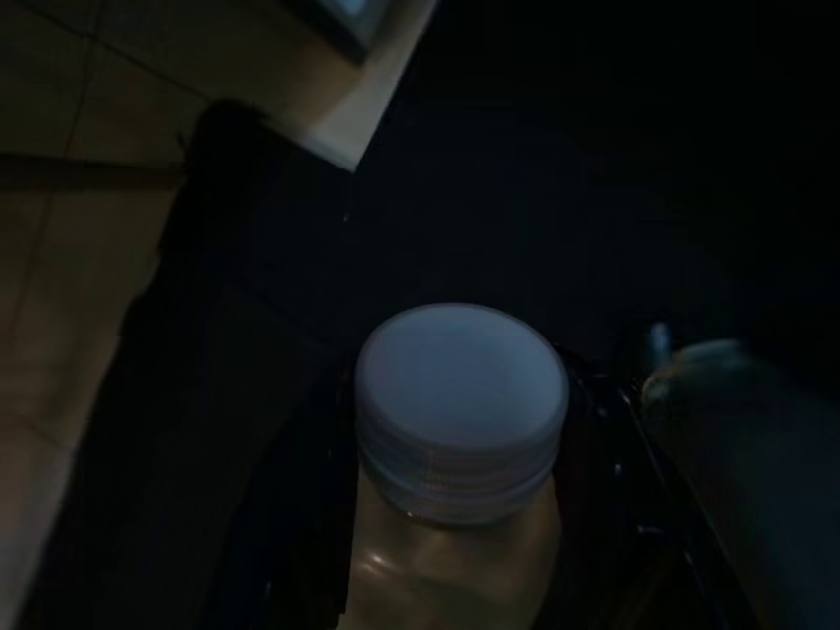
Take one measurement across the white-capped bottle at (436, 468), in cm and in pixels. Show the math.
True span: about 2.9 cm
Edges: (361, 464), (551, 476)
Apparent span = sqrt((551 - 361)^2 + (476 - 464)^2) = 190 px
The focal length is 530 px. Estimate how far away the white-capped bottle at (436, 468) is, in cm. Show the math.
Depth = focal length * true span / apparent span = 530 * 2.9 / 190 = 8.1 cm
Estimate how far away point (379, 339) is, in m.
0.090
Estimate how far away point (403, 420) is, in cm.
7.6
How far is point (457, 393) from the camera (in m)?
0.080
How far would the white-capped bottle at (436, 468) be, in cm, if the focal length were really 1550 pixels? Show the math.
Depth = focal length * true span / apparent span = 1550 * 2.9 / 190 = 23.7 cm
